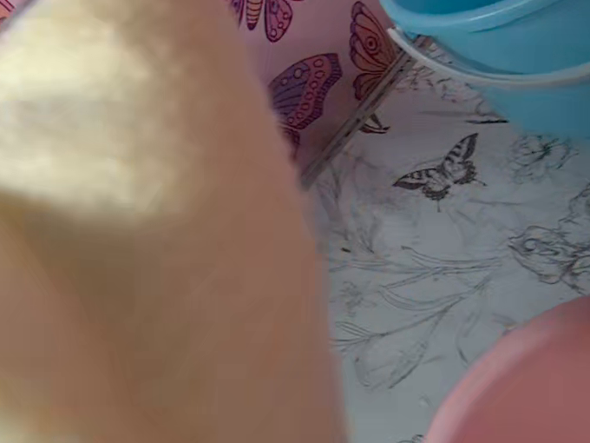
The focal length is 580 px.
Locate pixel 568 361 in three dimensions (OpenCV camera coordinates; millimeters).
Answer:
(118, 57, 349)

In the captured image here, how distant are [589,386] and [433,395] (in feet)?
0.735

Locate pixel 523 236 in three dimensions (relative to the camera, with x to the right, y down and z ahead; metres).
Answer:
(0.181, 0.005, 0.606)

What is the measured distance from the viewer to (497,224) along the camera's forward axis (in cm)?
62.5

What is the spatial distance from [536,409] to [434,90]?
18.33 inches

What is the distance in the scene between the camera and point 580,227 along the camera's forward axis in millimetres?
585

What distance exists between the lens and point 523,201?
624mm

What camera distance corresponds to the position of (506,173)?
650 millimetres

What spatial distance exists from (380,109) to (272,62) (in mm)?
144

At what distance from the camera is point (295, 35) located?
80.5 cm

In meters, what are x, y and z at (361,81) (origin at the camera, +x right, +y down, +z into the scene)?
(0.086, -0.187, 0.886)

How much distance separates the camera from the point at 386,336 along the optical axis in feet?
2.043

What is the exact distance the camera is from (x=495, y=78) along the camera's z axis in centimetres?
53.7

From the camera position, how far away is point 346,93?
87.9cm

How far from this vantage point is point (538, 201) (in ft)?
2.021
